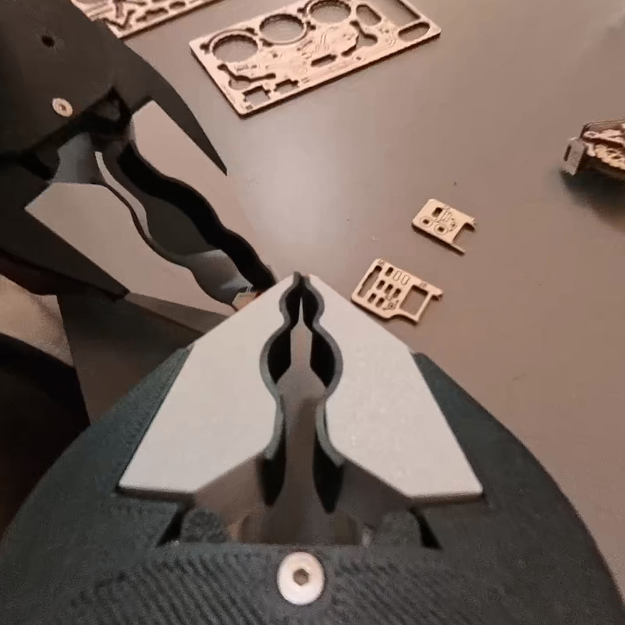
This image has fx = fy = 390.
Q1. Distance of point (590, 105) from the lens?
A1. About 25.3 centimeters.

Q2. Distance of point (260, 396) from the lens?
A2. About 8.2 centimeters.

Q3. Distance of point (457, 336) from the lens?
A3. About 18.7 centimeters.

Q4. Distance of point (106, 493) from the lens?
A4. About 6.3 centimeters.

Q5. Distance of point (331, 347) from the lens?
A5. About 9.8 centimeters.

Q6. Distance of point (145, 27) from the lens?
A6. About 29.4 centimeters.

Q7. At what distance from the camera does point (299, 610) appear?
A7. About 4.7 centimeters.

Q8. What distance separates point (145, 27) from point (331, 347)?
A8. About 33.0 centimeters.

